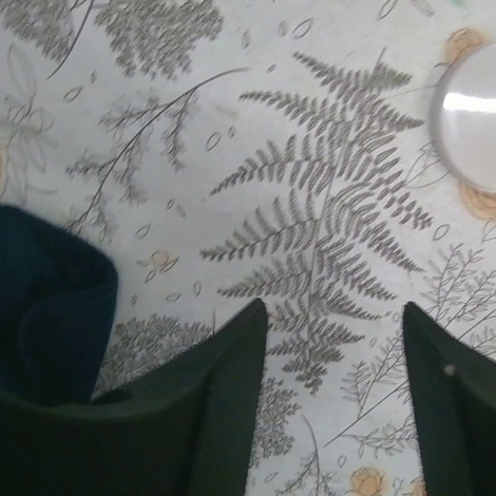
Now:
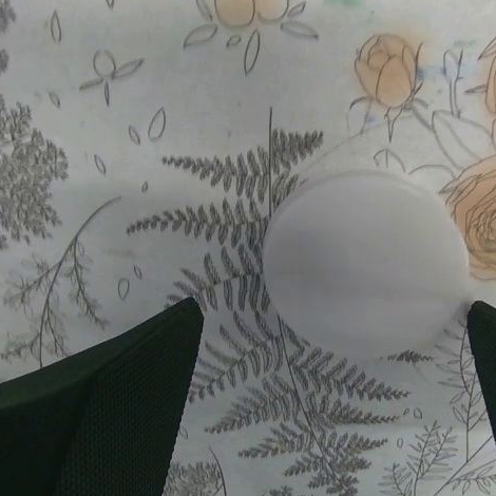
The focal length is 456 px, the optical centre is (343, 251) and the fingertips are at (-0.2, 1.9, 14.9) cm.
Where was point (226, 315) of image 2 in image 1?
[285, 190]
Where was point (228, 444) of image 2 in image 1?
[232, 310]
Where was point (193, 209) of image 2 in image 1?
[299, 97]
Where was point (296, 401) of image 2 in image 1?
[307, 282]
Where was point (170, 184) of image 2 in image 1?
[291, 72]
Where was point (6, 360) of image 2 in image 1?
[69, 174]
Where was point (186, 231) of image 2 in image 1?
[286, 112]
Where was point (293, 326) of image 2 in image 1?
[333, 214]
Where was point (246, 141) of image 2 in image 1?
[359, 63]
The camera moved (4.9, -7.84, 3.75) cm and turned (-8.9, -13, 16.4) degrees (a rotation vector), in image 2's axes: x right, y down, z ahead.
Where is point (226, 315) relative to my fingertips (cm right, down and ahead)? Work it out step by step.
In image 1: (285, 190)
Lens distortion: small
Without the rotation = (285, 190) rotated by (8.9, 13, -16.4) degrees = (362, 122)
Parallax in y = 122 - 315 = -193 px
Pixels from centre = 122 - 251 = -129 px
Depth = (focal length * move down - pixels from centre * move ahead) / parallax = (456 * (-7.84) - (-129) * 3.75) / (-193) = (-3575.04 - (-483.75)) / (-193) = -3091.29 / (-193) = 16.0 cm
Right of the camera = (x - centre x) * depth / focal length = (226 - 343) * 16.0 / 456 = -4.1 cm
Down from the camera = (y - centre y) * depth / focal length = (315 - 251) * 16.0 / 456 = 2.2 cm
From the fingertips = (right, down, depth) - fingertips = (-4.1, 2.2, 16.0) - (-0.2, 1.9, 14.9) = (-3.9, 0.3, 1.1) cm
Between the fingers? maybe
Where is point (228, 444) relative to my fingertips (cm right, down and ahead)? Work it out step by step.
In image 1: (232, 310)
Lens distortion: small
Without the rotation = (232, 310) rotated by (8.9, 13, -16.4) degrees = (347, 252)
Parallax in y = 252 - 444 = -192 px
Pixels from centre = 252 - 251 = 1 px
Depth = (focal length * move down - pixels from centre * move ahead) / parallax = (456 * (-7.84) - 1 * 3.75) / (-192) = (-3575.04 - 3.75) / (-192) = -3578.79 / (-192) = 18.6 cm
Right of the camera = (x - centre x) * depth / focal length = (228 - 343) * 18.6 / 456 = -4.7 cm
Down from the camera = (y - centre y) * depth / focal length = (444 - 251) * 18.6 / 456 = 7.9 cm
From the fingertips = (right, down, depth) - fingertips = (-4.7, 7.9, 18.6) - (-0.2, 1.9, 14.9) = (-4.5, 6.0, 3.7) cm
Between the fingers? no
